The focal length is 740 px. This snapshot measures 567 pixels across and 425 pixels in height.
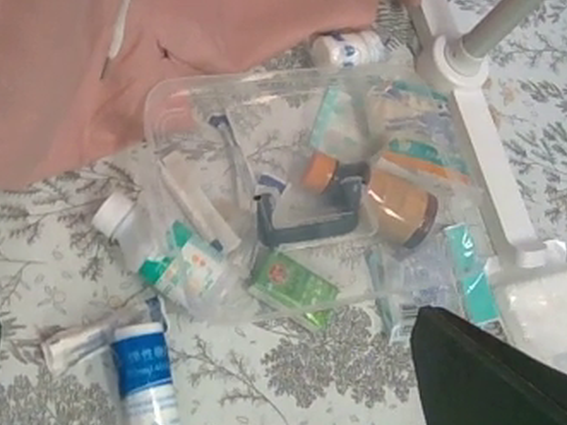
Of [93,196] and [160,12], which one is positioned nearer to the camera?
[160,12]

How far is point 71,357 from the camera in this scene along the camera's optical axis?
0.452 metres

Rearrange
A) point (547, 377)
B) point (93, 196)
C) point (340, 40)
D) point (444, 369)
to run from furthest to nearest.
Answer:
1. point (340, 40)
2. point (93, 196)
3. point (444, 369)
4. point (547, 377)

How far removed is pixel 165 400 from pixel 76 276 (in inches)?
4.15

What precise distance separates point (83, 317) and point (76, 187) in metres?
0.093

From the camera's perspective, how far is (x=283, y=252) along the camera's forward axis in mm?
544

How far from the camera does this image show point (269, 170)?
0.567 m

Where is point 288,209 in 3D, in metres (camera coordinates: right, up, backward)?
(0.002, 0.002, -0.531)

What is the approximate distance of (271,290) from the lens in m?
0.509

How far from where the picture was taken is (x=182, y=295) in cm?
47.0

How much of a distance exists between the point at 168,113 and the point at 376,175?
0.516ft

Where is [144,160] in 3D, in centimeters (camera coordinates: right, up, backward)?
(-10.2, 3.8, -53.1)

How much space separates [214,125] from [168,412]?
8.80 inches

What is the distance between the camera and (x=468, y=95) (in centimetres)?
64.3

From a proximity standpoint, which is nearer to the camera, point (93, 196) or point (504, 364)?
point (504, 364)

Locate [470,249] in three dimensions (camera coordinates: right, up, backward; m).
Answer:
(0.143, -0.029, -0.585)

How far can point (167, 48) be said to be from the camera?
48.8 cm

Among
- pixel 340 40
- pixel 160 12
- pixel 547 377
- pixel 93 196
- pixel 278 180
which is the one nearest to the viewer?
pixel 547 377

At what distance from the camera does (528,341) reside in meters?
0.583

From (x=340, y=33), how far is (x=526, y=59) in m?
0.211

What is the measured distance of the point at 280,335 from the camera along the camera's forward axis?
520mm

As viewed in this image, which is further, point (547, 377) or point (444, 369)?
point (444, 369)

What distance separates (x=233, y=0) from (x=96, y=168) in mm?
162
